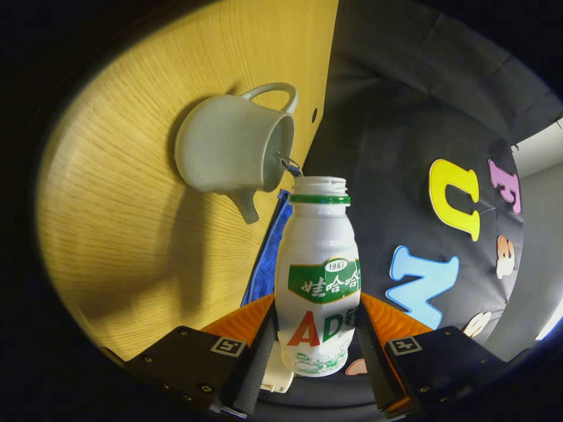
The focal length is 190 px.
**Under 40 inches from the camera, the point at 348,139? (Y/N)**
Y.

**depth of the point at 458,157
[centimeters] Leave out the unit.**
48.8

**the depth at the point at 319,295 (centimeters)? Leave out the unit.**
9.0

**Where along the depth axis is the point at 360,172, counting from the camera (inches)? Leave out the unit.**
21.1

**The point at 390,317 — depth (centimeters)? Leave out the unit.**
8.2

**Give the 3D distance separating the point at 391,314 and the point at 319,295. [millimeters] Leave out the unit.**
51

